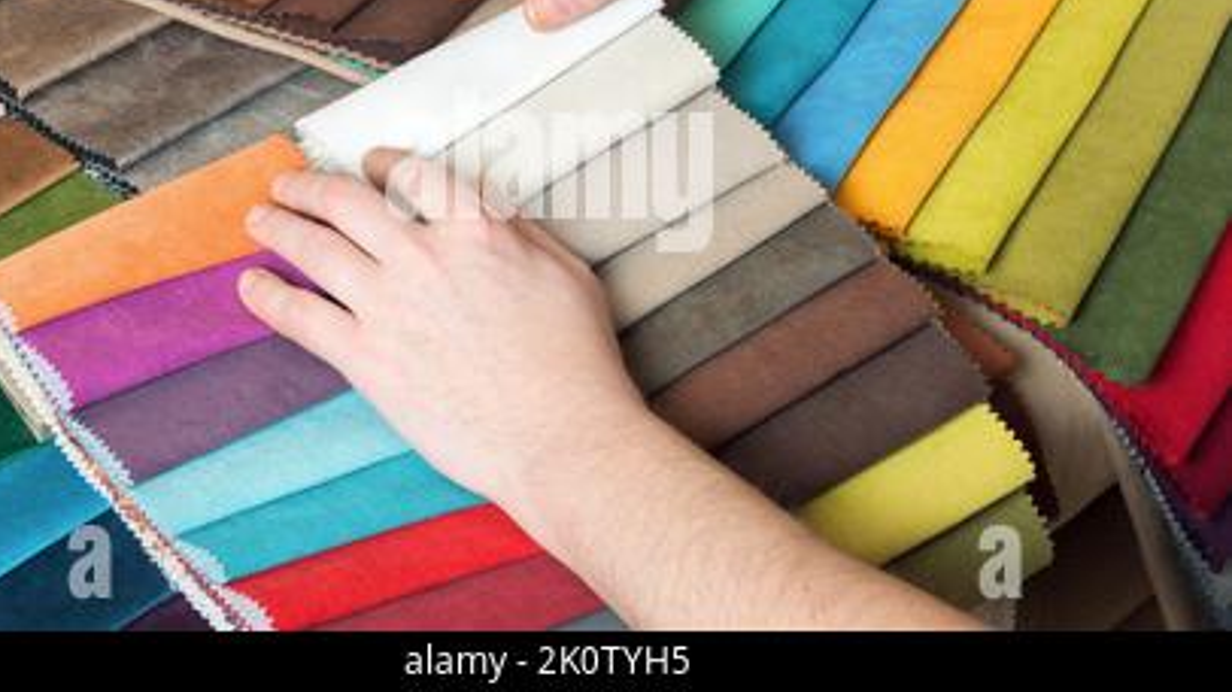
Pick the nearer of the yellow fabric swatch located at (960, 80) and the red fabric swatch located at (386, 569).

The red fabric swatch, by the look of it.

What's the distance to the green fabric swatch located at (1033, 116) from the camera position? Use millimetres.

Close to 1179mm.

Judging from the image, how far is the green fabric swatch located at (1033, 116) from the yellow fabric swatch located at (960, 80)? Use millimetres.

Looks like 41mm.

